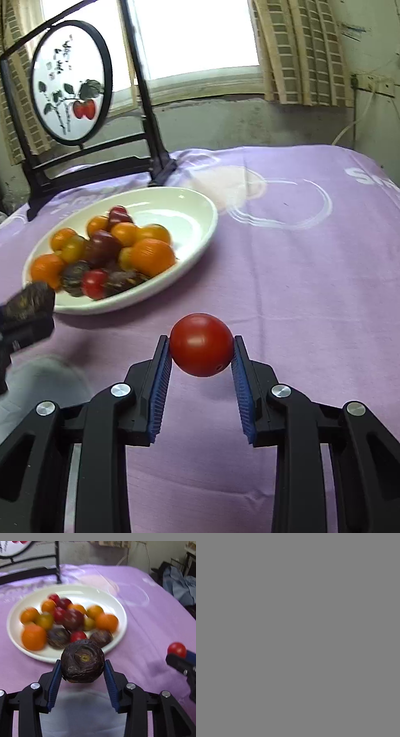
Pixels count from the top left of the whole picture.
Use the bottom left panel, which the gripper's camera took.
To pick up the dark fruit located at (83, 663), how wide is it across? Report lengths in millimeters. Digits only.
42

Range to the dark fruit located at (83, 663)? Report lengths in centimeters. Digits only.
11

